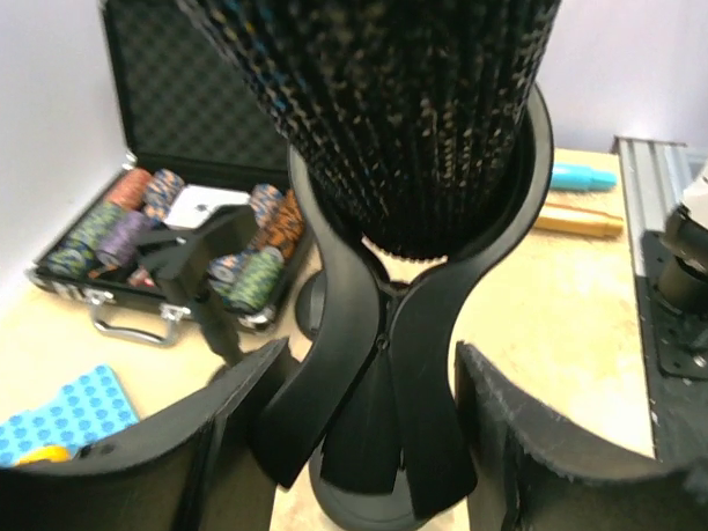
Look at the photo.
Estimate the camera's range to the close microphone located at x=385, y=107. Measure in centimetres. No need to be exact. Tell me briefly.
Somewhere near 7 centimetres.

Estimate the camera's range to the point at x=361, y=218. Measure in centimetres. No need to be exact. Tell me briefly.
Somewhere near 10 centimetres.

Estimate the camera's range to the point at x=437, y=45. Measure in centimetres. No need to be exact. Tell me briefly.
Somewhere near 6 centimetres.

